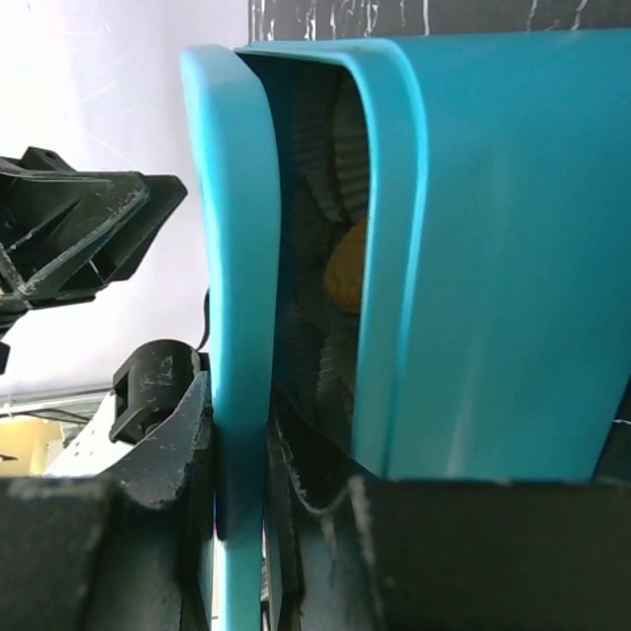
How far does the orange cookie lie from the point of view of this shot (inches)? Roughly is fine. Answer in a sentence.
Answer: From the lens, the orange cookie is about 7 inches away.
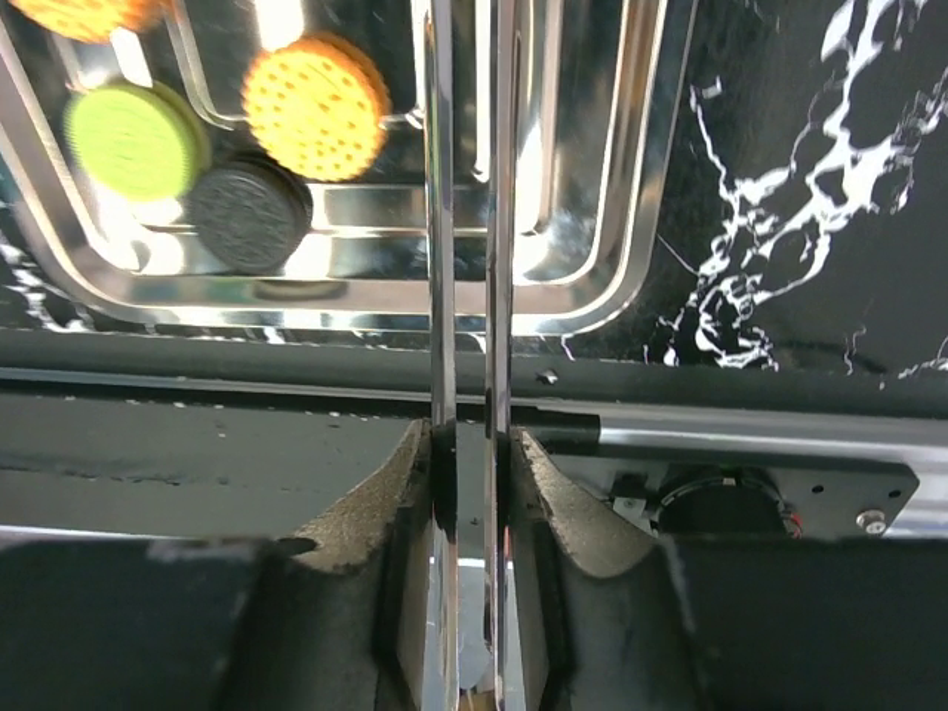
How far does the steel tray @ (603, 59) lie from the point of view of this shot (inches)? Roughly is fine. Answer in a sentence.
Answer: From the lens, the steel tray is about 8 inches away.
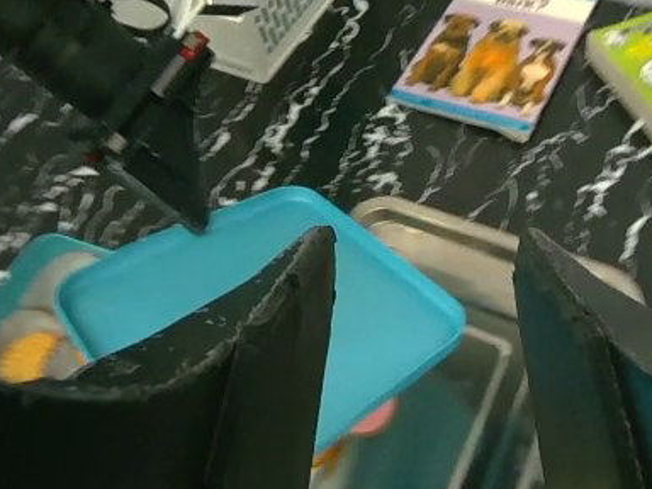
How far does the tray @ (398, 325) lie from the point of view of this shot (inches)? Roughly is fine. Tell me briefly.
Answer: From the lens, the tray @ (398, 325) is about 15 inches away.
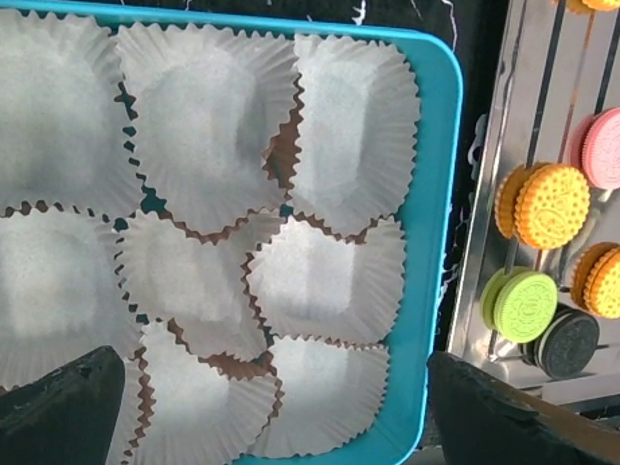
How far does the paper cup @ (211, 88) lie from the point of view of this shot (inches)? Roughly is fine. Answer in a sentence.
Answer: From the lens, the paper cup @ (211, 88) is about 8 inches away.
